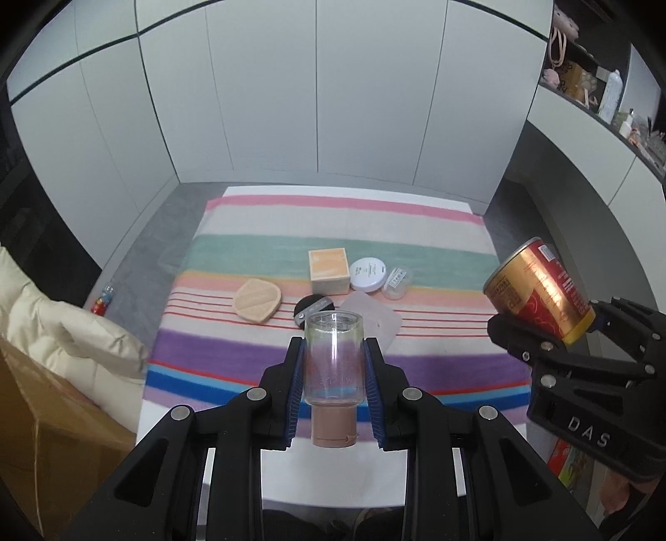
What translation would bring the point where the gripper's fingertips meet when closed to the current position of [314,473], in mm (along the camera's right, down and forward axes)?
(-19, 184, 99)

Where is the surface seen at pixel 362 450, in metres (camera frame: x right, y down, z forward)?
(0.037, 0.195, 0.246)

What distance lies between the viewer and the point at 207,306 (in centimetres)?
34.8

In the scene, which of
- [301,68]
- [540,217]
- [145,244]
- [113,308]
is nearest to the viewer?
[301,68]

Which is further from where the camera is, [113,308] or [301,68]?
[113,308]

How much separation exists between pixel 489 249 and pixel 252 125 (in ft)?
3.636

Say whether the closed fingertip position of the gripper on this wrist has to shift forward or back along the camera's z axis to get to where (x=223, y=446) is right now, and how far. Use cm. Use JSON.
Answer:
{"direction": "back", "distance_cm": 7.8}

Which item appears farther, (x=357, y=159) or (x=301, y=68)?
(x=357, y=159)

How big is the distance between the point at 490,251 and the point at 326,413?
0.463 meters

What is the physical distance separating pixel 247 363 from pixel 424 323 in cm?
24.6

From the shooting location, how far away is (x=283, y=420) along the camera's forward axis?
2.72 inches

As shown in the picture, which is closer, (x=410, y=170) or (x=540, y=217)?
(x=410, y=170)

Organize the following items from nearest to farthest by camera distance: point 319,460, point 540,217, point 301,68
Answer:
point 319,460 < point 301,68 < point 540,217

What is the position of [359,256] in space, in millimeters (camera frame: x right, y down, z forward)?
(46, -40, 407)

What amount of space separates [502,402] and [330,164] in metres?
1.161

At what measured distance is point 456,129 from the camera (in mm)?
851

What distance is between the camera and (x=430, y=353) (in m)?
0.315

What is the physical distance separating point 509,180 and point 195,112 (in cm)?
208.6

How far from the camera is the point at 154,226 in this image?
111.3 centimetres

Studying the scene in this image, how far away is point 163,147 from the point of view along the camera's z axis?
1084 mm

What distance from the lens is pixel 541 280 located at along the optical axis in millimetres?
103

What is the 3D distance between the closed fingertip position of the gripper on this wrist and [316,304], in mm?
210

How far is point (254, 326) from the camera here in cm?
33.4

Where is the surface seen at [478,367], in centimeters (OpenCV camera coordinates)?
(20.6, 12.0, 30.1)

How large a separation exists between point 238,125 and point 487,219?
137.8 centimetres

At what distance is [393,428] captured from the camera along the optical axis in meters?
0.066

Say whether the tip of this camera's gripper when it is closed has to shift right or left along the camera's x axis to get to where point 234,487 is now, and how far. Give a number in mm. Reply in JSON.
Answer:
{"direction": "left", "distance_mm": 22}
